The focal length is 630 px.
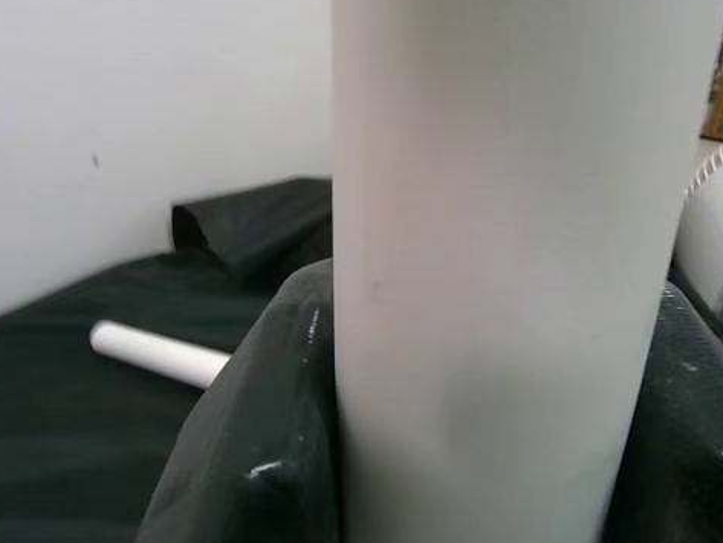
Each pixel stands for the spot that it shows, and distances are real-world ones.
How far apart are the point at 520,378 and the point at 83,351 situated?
57.7cm

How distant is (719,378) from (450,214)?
33 millimetres

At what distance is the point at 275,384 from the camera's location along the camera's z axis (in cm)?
6.3

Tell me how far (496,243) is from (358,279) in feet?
0.05

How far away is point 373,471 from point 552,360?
0.02m

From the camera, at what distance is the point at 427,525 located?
6.5 centimetres

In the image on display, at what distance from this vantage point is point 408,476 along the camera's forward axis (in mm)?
63

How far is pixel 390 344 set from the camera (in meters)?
0.06

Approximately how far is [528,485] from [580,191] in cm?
2.9

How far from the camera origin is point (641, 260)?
55 mm

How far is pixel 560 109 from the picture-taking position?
1.97 inches

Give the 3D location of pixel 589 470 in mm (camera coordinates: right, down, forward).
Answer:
(23, 20, 62)

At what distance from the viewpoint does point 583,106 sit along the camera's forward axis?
0.05m

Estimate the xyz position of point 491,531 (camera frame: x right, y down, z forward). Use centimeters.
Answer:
(1.3, 2.6, 6.3)

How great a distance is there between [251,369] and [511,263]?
2.9cm

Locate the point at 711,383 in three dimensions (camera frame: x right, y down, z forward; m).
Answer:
(0.034, 0.011, 0.060)

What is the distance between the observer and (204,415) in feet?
0.21

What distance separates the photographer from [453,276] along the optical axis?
54 millimetres
